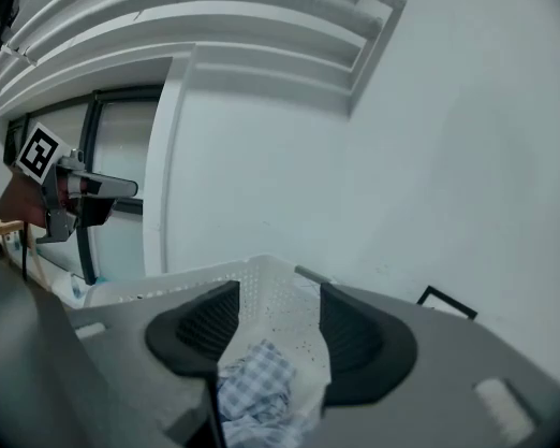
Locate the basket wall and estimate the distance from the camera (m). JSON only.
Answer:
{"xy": [283, 305], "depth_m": 0.370}

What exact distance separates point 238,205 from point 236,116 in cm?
46.7

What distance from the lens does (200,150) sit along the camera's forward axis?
2.353ft

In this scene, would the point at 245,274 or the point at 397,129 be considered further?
the point at 397,129

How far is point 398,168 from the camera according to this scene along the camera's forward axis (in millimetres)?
485

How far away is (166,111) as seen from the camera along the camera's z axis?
0.60 meters

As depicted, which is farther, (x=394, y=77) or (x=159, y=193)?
(x=159, y=193)

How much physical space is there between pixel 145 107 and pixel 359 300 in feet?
5.06

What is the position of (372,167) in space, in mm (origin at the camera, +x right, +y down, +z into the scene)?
(407, -239, 621)

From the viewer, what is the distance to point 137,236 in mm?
1042

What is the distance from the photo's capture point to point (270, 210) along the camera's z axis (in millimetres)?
845

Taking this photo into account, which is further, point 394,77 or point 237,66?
point 237,66

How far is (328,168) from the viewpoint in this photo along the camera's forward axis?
0.84 meters

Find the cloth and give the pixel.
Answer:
[256, 391]

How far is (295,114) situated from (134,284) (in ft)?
3.06

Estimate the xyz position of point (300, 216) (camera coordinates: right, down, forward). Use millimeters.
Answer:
(114, -40, 878)

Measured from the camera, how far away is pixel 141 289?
7.95 inches

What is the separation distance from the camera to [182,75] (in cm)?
55.9

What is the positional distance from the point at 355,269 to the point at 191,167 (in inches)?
36.80
